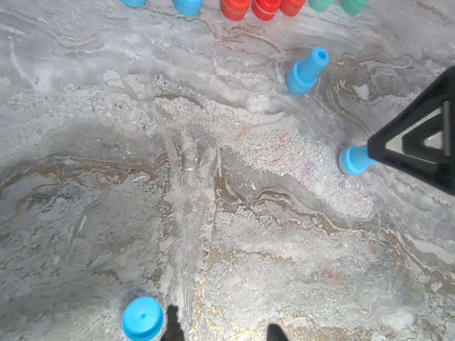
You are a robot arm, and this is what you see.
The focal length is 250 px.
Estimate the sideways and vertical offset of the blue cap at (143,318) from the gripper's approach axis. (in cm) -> It's 5.4cm left and 5.0cm down in the gripper's frame.
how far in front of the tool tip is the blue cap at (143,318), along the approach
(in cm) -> 4.9cm along the approach axis.
